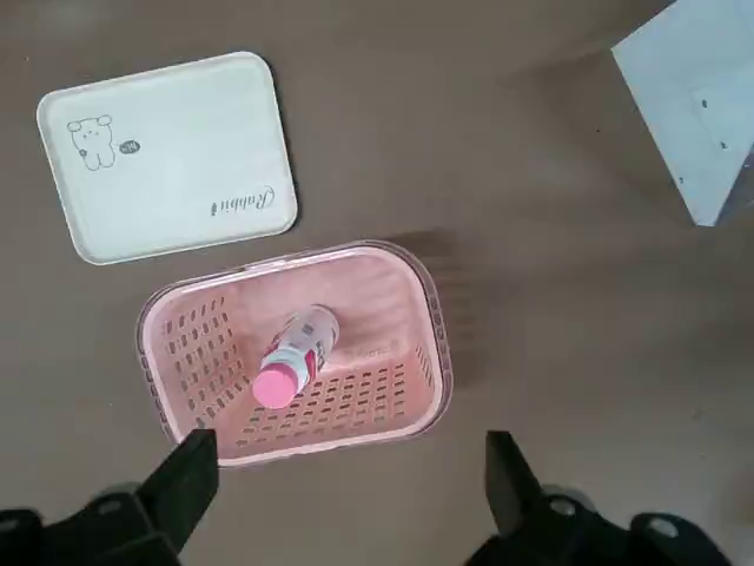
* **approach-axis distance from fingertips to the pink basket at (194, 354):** 352 millimeters
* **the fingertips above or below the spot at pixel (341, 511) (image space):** Above
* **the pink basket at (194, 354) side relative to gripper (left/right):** Left
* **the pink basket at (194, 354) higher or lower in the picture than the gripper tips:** Higher
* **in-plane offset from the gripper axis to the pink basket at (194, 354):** Left 207 millimeters; down 69 millimeters
